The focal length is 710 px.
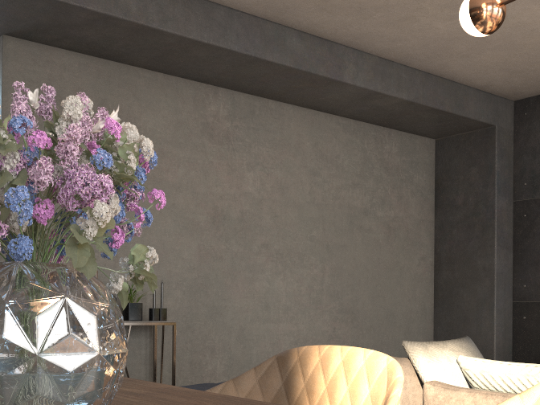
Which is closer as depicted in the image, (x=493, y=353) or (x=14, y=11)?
(x=14, y=11)

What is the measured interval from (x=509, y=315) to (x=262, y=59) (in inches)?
145

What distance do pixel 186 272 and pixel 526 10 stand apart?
3143 millimetres

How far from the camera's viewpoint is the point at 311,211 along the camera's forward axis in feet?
21.6

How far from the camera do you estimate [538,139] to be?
7205mm

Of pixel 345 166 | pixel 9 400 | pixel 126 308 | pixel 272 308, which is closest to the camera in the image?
pixel 9 400

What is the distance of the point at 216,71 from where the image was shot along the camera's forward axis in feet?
18.6

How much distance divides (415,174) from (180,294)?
3147mm

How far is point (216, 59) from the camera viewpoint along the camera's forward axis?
543 cm

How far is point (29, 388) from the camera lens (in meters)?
0.69

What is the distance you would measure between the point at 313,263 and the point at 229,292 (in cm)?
99

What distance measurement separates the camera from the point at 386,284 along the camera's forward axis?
7.12 meters

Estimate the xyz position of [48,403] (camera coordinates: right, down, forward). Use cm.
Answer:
(-23, 20, 70)

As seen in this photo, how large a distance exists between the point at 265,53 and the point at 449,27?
142cm

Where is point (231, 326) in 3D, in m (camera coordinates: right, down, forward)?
(-0.33, 1.03, 5.86)

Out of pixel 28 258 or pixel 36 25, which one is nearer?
pixel 28 258

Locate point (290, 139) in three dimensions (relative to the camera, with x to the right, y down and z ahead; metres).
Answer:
(0.18, -0.56, 6.50)

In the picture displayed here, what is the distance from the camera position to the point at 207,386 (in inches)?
116

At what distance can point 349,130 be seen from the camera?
275 inches

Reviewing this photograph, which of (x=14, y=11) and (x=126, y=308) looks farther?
(x=126, y=308)

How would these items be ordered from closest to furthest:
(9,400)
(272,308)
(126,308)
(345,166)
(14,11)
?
(9,400), (14,11), (126,308), (272,308), (345,166)

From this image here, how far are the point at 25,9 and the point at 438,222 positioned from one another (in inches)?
187

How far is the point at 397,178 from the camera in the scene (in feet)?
24.2
